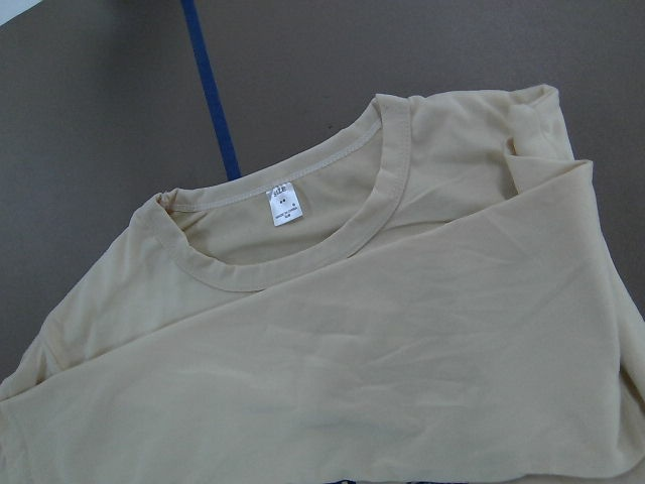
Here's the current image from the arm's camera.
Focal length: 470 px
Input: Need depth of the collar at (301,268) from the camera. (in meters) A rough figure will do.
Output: 0.30 m
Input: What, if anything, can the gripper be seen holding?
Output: The gripper can't be seen holding anything.
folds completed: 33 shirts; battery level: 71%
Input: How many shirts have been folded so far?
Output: 33 shirts
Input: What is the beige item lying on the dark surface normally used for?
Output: It is a garment worn on the upper body.
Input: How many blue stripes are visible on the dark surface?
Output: One blue stripe.
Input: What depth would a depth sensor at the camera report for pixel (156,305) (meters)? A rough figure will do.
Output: 0.33 m
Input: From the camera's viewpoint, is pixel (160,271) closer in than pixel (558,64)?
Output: No
